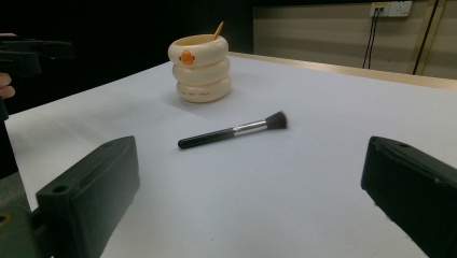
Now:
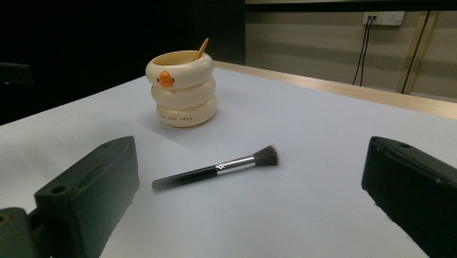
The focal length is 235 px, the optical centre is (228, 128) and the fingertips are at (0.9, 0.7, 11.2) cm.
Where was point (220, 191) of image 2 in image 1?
[235, 151]
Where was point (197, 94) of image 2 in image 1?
[214, 71]
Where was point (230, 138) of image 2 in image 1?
[243, 109]
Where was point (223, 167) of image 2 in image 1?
[239, 129]
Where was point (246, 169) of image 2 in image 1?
[259, 132]
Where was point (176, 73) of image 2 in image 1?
[196, 52]
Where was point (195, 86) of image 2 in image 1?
[212, 64]
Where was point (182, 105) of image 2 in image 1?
[201, 82]
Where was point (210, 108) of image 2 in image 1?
[225, 85]
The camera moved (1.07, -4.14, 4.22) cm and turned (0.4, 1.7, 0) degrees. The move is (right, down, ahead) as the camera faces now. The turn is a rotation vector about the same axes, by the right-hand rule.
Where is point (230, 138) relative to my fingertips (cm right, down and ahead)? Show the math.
Same point in image 1: (243, 109)
Lens distortion: small
Corrected for the turn = (243, 109) rotated by (-0.4, -1.7, 0) degrees = (236, 111)
Parallax in y = 111 − 138 = -27 px
Pixels from centre = 111 − 128 = -17 px
Depth = (focal length × move down − pixels from centre × move ahead) ÷ parallax = (235 × (-4.14) − (-17) × 4.22) ÷ (-27) = (-972.9 − (-71.74)) ÷ (-27) = -901.16 ÷ (-27) = 33.4 cm
Right of the camera = (x − centre x) × depth ÷ focal length = (230 − 228) × 33.4 ÷ 235 = 0.3 cm
Down from the camera = (y − centre y) × depth ÷ focal length = (138 − 128) × 33.4 ÷ 235 = 1.4 cm
From the fingertips = (right, down, depth) − fingertips = (0.3, 1.4, 33.4) − (0.9, 0.7, 11.2) = (-0.6, 0.7, 22.2) cm
Is that point where the fingertips would close? no
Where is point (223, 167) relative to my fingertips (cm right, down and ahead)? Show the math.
Same point in image 1: (239, 129)
Lens distortion: small
Corrected for the turn = (239, 129) rotated by (-0.4, -1.7, 0) degrees = (232, 131)
Parallax in y = 131 − 167 = -36 px
Pixels from centre = 131 − 128 = 3 px
Depth = (focal length × move down − pixels from centre × move ahead) ÷ parallax = (235 × (-4.14) − 3 × 4.22) ÷ (-36) = (-972.9 − 12.66) ÷ (-36) = -985.56 ÷ (-36) = 27.4 cm
Right of the camera = (x − centre x) × depth ÷ focal length = (223 − 228) × 27.4 ÷ 235 = -0.6 cm
Down from the camera = (y − centre y) × depth ÷ focal length = (167 − 128) × 27.4 ÷ 235 = 4.5 cm
From the fingertips = (right, down, depth) − fingertips = (-0.6, 4.5, 27.4) − (0.9, 0.7, 11.2) = (-1.5, 3.8, 16.2) cm
Is that point where the fingertips would close? no
